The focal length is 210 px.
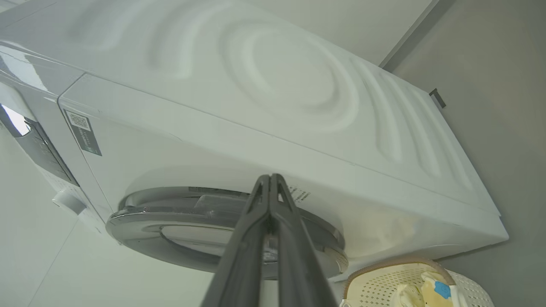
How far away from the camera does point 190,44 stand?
0.28 metres

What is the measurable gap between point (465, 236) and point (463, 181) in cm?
10.9

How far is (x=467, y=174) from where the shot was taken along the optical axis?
429mm

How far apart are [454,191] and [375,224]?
0.17 metres

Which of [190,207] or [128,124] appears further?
[190,207]

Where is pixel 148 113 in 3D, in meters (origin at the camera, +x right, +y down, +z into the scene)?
(-0.122, -0.039, 0.213)

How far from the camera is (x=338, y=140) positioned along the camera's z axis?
0.31 metres

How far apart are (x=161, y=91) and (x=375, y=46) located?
2.550 feet

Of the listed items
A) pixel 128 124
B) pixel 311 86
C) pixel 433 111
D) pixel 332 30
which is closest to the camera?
pixel 128 124

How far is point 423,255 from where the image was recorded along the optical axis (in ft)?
1.40

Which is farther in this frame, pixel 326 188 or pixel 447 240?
pixel 447 240

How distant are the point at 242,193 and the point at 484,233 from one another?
1.367ft

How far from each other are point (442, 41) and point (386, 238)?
69.6 cm

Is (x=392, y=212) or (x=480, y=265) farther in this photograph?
(x=480, y=265)

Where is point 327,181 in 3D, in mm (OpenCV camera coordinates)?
(70, 37, 262)

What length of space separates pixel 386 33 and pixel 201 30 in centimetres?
67.9

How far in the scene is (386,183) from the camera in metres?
0.30

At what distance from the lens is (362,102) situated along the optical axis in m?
0.39

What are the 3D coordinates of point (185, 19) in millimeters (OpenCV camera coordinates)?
(-127, -197, 313)

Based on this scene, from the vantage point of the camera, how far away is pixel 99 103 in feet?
0.66

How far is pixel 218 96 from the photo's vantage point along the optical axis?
0.26m

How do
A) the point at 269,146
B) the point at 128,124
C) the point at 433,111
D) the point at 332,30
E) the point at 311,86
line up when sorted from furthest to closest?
the point at 332,30
the point at 433,111
the point at 311,86
the point at 269,146
the point at 128,124

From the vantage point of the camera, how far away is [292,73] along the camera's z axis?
0.35m
